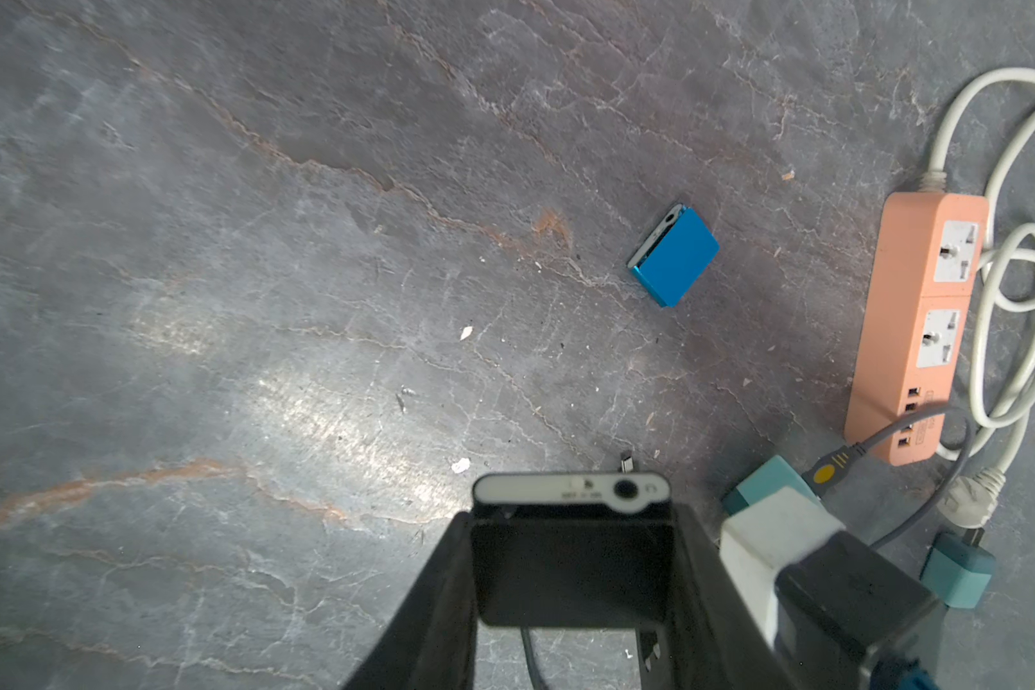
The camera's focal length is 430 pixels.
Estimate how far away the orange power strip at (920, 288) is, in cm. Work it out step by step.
Real size ≈ 12.5 cm
Edge pixels: (896, 418), (939, 193)
Apparent size = √((939 - 896)² + (418 - 193)²) = 229 px
Depth = focal length × real size / apparent size = 430 × 12.5 / 229 = 23.5 cm
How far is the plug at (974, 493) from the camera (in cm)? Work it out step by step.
Real size ≈ 5.1 cm
Edge pixels: (956, 524), (990, 467)
Apparent size = √((990 - 956)² + (524 - 467)²) = 66 px
Depth = focal length × real size / apparent size = 430 × 5.1 / 66 = 33.2 cm
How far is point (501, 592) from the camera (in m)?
0.09
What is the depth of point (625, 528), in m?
0.08
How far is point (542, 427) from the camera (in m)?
0.21
